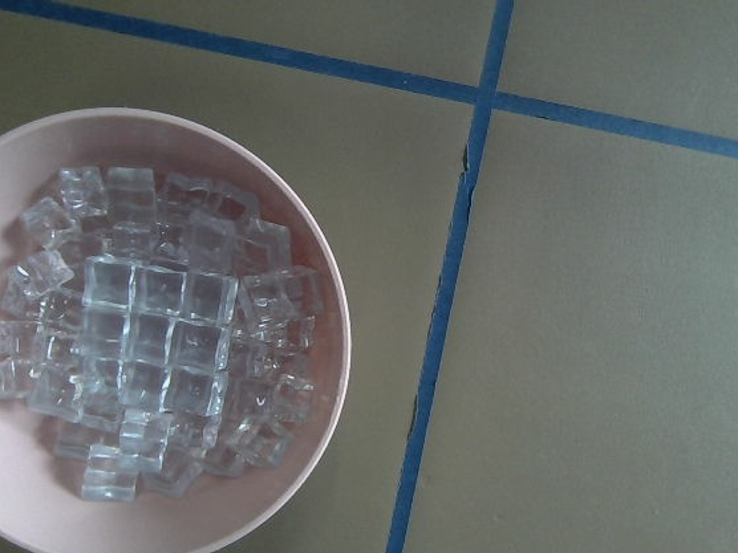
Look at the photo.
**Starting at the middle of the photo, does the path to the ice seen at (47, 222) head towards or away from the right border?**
Away from.

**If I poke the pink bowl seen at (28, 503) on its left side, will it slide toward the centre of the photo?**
Yes.

